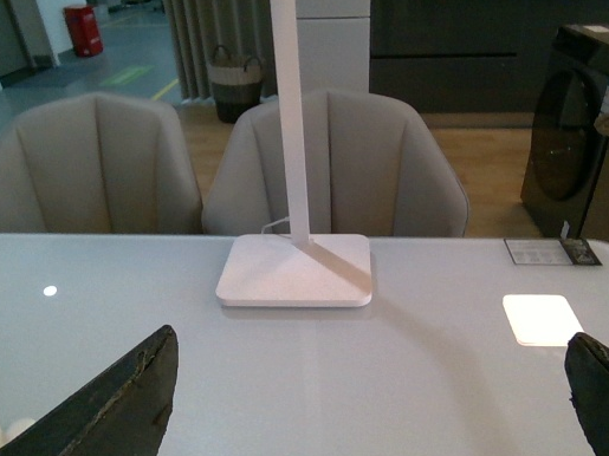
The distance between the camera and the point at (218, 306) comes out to 68cm.
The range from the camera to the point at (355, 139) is 97cm.
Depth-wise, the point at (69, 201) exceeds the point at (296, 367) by 46cm.
